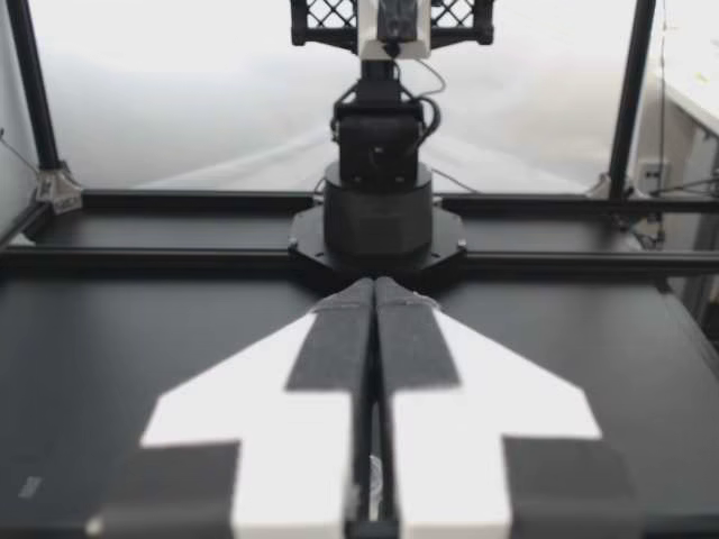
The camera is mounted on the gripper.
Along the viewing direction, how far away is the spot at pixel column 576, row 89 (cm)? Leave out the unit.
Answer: 94.8
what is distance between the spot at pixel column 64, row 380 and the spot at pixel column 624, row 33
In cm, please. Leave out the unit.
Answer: 76.2
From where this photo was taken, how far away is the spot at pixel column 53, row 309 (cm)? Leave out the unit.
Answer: 72.1
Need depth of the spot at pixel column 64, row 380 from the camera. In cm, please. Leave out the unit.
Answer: 62.0
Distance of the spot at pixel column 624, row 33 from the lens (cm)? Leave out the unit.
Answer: 91.0
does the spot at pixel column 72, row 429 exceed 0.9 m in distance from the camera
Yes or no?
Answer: No.
